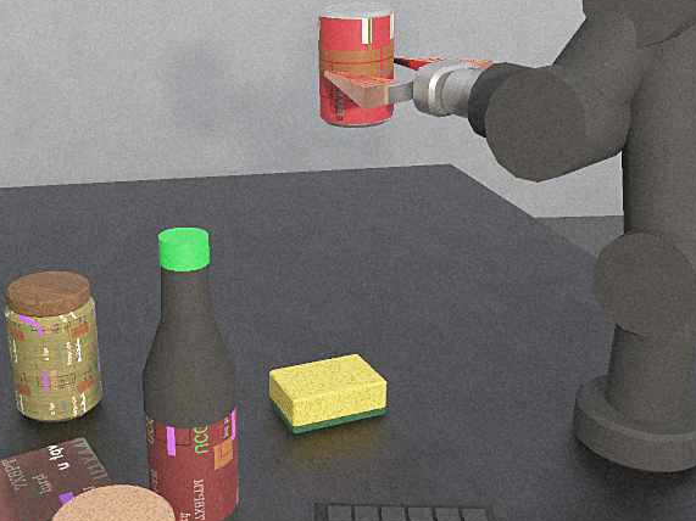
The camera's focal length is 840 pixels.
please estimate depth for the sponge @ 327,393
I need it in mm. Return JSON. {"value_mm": 721}
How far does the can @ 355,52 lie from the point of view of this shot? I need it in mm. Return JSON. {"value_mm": 797}
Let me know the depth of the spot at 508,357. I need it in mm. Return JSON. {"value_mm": 869}
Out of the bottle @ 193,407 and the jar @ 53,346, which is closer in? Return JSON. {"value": "bottle"}
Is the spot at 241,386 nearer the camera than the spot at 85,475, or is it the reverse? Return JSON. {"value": "spot at 85,475"}
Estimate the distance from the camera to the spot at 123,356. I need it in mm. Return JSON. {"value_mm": 838}
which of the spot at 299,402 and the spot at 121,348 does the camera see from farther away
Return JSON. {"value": "spot at 121,348"}
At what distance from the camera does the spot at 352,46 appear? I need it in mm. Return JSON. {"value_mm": 795}
